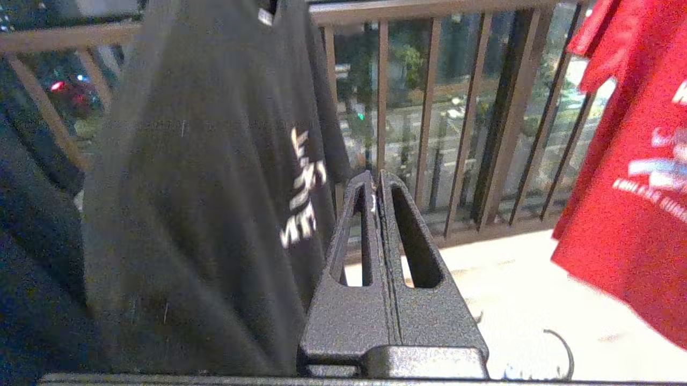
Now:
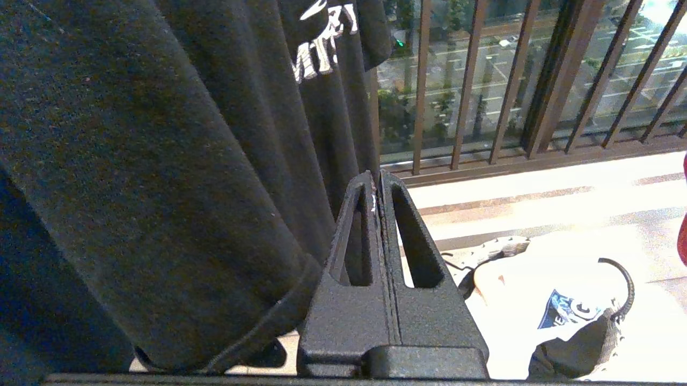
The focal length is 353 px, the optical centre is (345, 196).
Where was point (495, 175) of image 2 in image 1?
[450, 247]
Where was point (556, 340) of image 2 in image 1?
out of view
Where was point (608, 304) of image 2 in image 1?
[554, 372]
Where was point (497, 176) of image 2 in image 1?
[452, 248]
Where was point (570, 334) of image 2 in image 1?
out of view
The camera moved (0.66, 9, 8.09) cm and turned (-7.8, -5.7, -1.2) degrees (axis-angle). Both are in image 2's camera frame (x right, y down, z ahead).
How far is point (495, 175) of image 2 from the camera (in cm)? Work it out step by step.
In image 1: (450, 247)
Lens distortion: small
Corrected for the turn = (450, 247) rotated by (7.8, 5.7, 1.2) degrees = (488, 202)
Shift in y = 202 - 175 = 27 px
Pixels from centre = 202 - 196 = 6 px
Depth = (focal length * move down - pixels from centre * move ahead) / shift = (353 * 9 - 6 * 8.09) / 27 = (3177 - 48.54) / 27 = 3128.46 / 27 = 115.9 cm
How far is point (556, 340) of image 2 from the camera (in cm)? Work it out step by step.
In image 1: out of view, so can't triangulate
Depth ~ 75.5 cm
